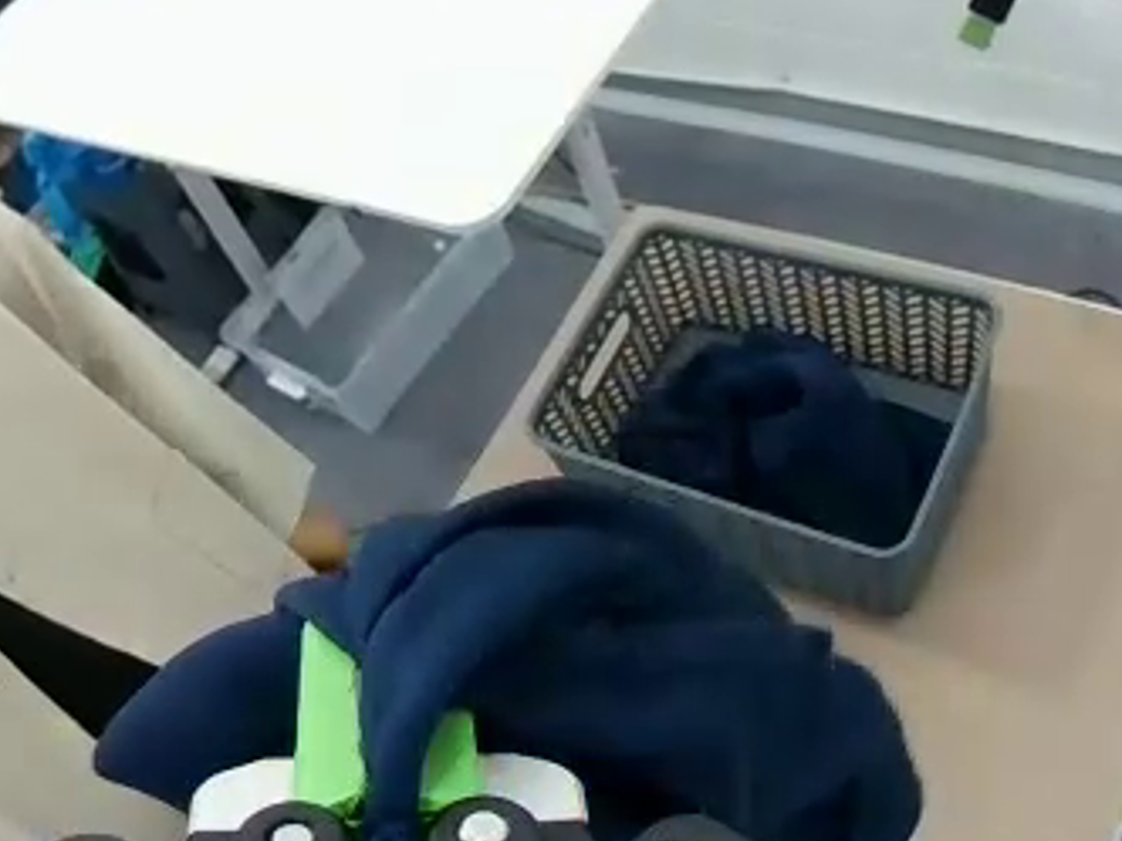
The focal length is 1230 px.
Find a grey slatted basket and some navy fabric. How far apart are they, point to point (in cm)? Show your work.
Grey slatted basket: pixel (684, 288), depth: about 100.9 cm
Navy fabric: pixel (768, 423), depth: about 83.8 cm
Offset in the image plane: about 10.8 cm
Depth offset = 100.9 - 83.8 = 17.1 cm
Total distance = sqrt(offset in the image plane^2 + depth offset^2) = sqrt(10.8^2 + 17.1^2) = 20.2 cm
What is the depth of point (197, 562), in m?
1.007
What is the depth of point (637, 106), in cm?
249.5
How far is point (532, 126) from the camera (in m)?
1.272
